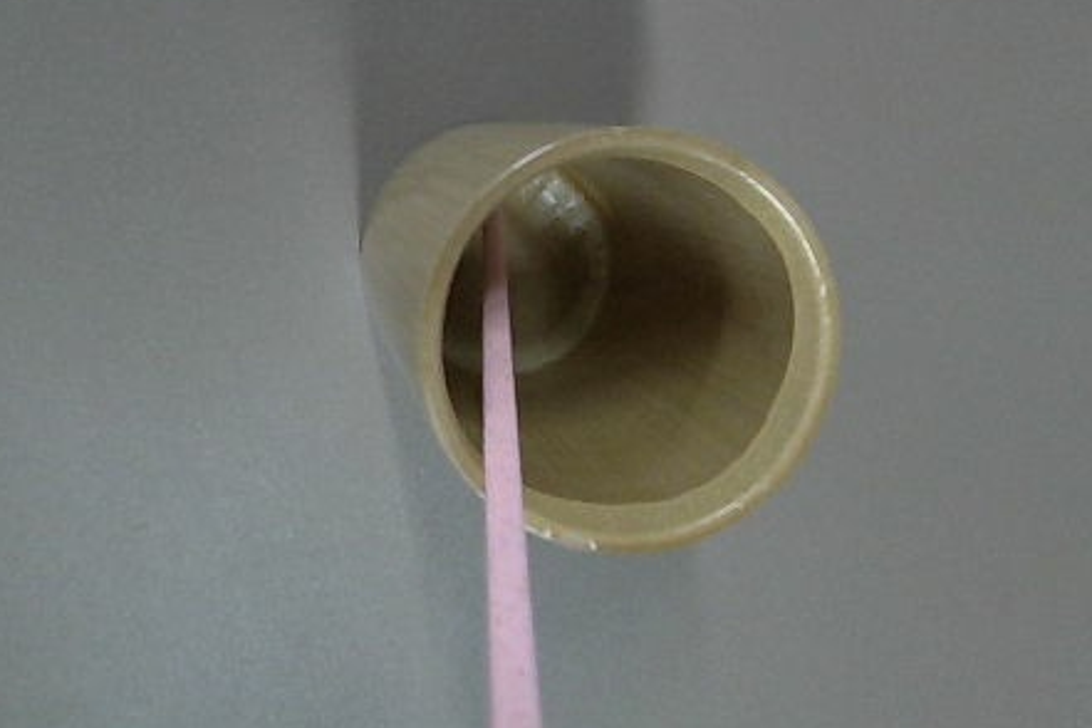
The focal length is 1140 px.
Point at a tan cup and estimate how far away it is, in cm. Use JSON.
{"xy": [719, 464], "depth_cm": 22.7}
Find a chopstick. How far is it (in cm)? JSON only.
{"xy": [508, 565], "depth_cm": 18.4}
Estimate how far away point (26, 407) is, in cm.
32.2
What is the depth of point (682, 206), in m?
0.256
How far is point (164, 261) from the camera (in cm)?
32.4
